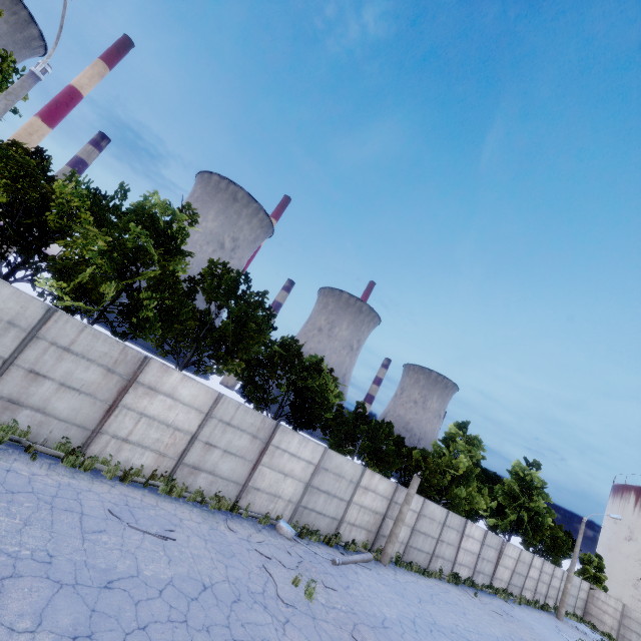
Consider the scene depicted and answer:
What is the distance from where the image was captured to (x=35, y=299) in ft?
30.9

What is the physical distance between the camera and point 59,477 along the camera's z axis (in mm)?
8750

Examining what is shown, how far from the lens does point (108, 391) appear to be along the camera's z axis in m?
10.6

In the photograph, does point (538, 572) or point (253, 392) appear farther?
point (538, 572)

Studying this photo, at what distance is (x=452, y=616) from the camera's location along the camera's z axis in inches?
581

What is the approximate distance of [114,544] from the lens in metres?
7.43

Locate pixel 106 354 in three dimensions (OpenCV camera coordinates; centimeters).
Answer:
(-697, 109, 1045)

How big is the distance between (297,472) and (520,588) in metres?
26.9

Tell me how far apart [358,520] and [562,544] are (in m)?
36.7

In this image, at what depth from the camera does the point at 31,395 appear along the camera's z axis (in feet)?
31.3

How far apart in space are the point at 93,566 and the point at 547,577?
3987 cm

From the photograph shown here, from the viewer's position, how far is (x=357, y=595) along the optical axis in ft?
38.1

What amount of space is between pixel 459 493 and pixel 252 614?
73.6ft

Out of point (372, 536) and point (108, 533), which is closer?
point (108, 533)

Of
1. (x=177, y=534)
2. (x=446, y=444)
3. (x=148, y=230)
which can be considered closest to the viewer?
(x=177, y=534)

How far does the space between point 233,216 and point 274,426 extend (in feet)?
245

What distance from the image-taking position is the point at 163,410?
38.0 feet

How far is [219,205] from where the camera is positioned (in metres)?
78.3

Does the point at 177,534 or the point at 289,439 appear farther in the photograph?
the point at 289,439

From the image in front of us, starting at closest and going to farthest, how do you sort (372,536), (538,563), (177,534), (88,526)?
(88,526), (177,534), (372,536), (538,563)

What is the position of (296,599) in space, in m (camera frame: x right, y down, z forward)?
(-0.68, 8.07, 9.27)

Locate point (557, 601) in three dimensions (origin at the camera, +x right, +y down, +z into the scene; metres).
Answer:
(23.53, 27.91, 31.84)

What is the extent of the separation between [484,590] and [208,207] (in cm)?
8186
